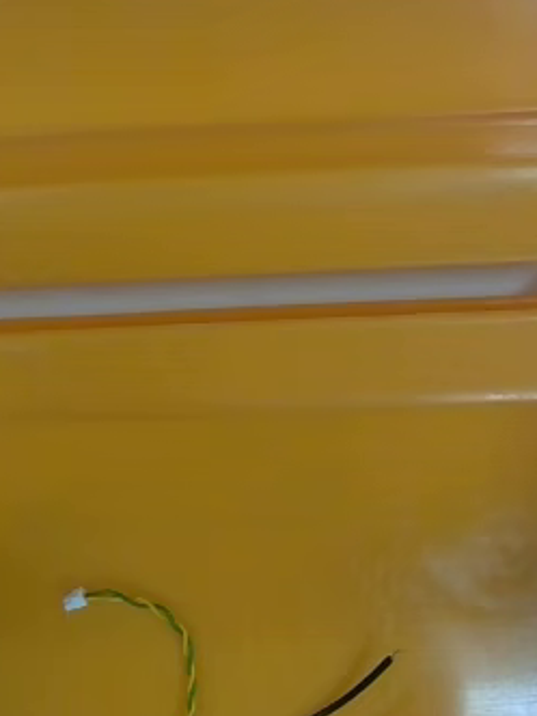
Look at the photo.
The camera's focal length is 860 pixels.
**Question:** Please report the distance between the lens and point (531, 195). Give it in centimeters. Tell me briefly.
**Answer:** The camera sees point (531, 195) at a depth of 12.9 centimeters.

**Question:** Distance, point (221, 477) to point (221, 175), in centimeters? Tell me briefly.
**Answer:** The distance of point (221, 477) from point (221, 175) is about 9.7 centimeters.

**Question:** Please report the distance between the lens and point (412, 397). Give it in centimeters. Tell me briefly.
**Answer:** Point (412, 397) is at a depth of 13.5 centimeters.

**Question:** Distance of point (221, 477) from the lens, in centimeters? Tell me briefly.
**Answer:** Measured from the camera, point (221, 477) is 20.5 centimeters away.

